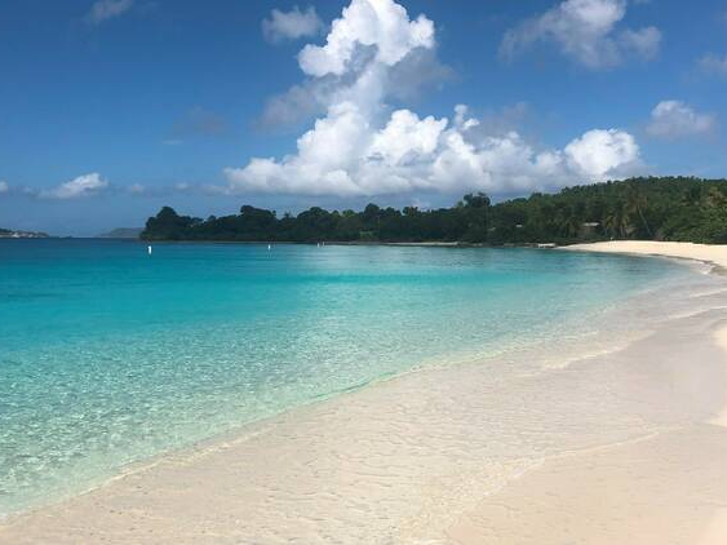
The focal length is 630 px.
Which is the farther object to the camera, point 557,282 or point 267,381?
point 557,282

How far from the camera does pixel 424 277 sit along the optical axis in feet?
155

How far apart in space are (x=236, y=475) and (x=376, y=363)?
7083 millimetres

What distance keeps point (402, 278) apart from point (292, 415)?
120 ft

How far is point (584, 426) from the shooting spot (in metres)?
8.72

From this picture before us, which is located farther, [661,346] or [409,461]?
[661,346]

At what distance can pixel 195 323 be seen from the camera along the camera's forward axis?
2082 centimetres

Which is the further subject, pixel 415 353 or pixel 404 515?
pixel 415 353

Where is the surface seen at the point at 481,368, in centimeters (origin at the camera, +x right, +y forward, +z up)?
(239, 1298, -196)

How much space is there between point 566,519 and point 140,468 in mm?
4734

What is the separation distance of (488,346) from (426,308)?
9570 millimetres

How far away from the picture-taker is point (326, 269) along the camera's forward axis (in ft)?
201

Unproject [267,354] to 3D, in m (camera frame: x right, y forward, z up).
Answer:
(-2.27, 14.99, -1.95)

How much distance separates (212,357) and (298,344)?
2636 mm

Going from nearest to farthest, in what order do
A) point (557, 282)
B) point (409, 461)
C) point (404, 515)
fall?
point (404, 515), point (409, 461), point (557, 282)

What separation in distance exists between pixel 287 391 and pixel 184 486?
4.62 m

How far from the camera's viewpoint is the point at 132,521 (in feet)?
19.2

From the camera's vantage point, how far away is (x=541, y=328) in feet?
62.1

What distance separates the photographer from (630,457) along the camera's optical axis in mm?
7386

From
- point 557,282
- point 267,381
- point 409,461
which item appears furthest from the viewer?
point 557,282

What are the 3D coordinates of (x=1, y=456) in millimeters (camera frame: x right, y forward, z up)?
(-4475, 7738, -2279)

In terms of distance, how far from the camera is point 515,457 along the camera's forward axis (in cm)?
747

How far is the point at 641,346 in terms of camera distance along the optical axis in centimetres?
1528
